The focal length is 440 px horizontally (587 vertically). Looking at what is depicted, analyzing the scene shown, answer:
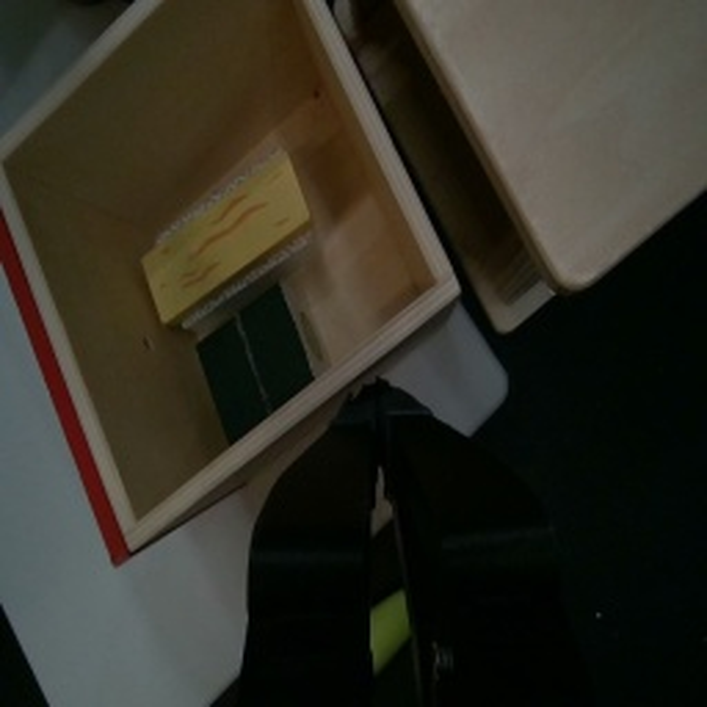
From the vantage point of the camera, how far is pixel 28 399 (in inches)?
9.09

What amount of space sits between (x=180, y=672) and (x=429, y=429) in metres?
0.179

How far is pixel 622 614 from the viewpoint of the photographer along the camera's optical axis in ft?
0.628

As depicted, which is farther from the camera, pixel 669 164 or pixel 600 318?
pixel 600 318

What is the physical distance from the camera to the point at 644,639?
0.624 ft

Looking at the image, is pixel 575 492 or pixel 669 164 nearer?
pixel 669 164

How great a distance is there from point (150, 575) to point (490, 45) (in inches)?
8.77

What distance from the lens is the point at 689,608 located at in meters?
0.188

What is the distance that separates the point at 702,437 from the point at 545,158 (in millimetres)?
163

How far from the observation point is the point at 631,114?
0.087 metres

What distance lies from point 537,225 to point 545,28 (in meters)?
0.031

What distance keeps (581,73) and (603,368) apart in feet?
0.450

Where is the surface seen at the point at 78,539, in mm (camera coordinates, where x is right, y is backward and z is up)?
(-142, -222, -72)

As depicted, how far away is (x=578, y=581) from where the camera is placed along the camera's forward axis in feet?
0.637

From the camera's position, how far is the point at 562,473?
7.79 inches

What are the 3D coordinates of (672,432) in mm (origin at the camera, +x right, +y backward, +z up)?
(143, -192, -26)

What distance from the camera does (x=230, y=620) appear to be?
208 millimetres

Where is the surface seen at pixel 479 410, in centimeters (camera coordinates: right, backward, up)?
(5.7, -19.7, -1.9)

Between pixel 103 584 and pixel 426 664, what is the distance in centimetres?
19.1

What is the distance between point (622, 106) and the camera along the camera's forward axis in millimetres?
87

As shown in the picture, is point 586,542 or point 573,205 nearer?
point 573,205
